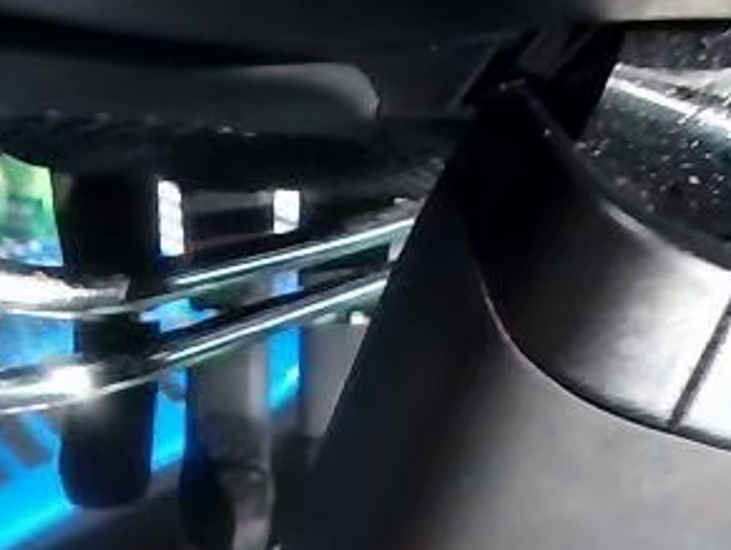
| lens-to-point at (704, 536) distance (cm) | 6.5 |
| depth at the point at (443, 264) (cm) | 6.8 |
| camera range to the point at (694, 508) (cm) | 6.4 |
| the point at (526, 275) distance from viewpoint (cm) | 6.3 |
